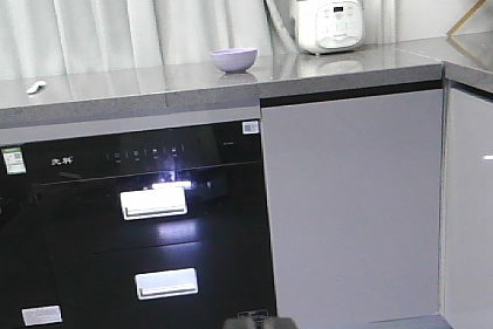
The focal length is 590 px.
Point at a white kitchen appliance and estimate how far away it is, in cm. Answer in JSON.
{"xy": [329, 24], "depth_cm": 179.7}
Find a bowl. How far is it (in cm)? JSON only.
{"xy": [235, 59], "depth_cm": 158.4}
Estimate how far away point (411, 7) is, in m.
2.001
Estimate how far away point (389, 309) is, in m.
1.698
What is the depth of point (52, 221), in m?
1.526
